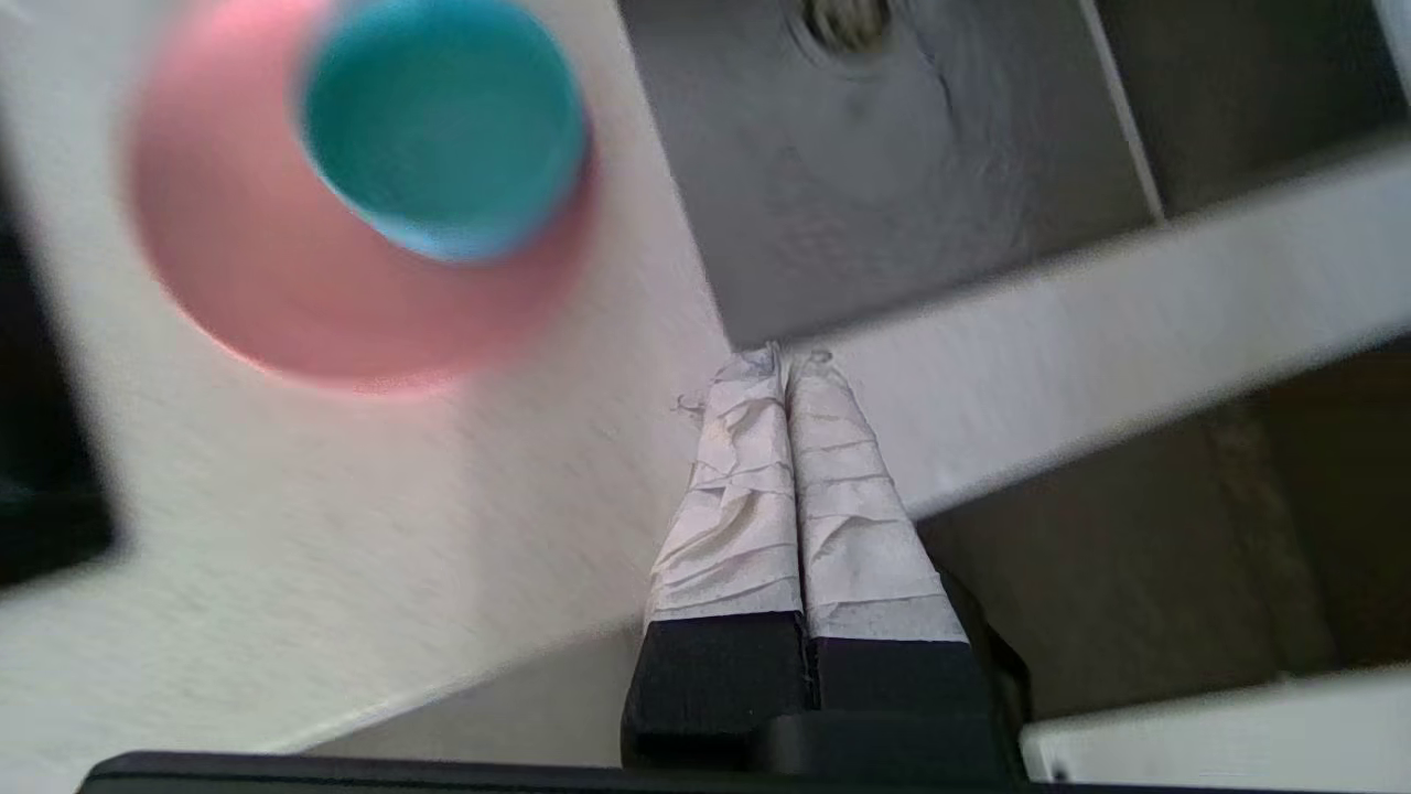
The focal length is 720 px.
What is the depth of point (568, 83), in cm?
31.9
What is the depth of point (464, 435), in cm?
35.5
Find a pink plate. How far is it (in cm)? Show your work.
Position in the image: (331, 307)
Opposite edges: (141, 93), (533, 328)
Apparent size = sqrt((533 - 141)^2 + (328 - 93)^2) = 457 px
True size ≈ 19.9 cm
Distance = focal length * true size / apparent size = 720 * 19.9 / 457 = 31.4 cm
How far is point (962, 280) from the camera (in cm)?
42.1
